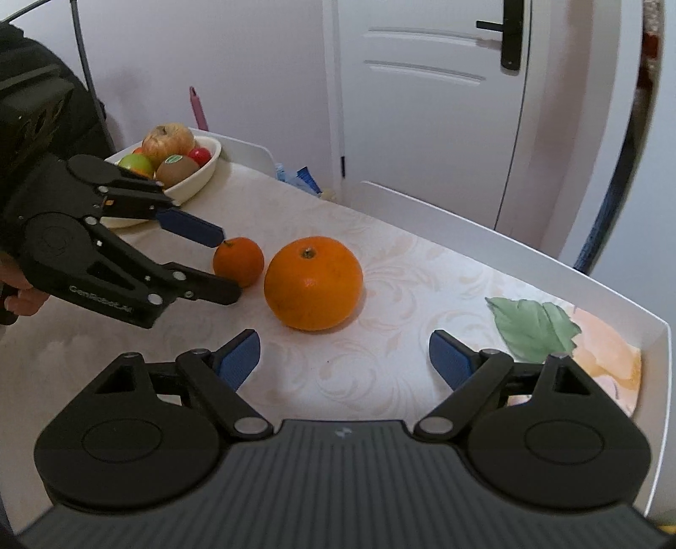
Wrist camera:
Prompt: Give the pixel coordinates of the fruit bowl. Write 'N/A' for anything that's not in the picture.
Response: (207, 171)

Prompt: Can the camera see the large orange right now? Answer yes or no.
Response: Yes

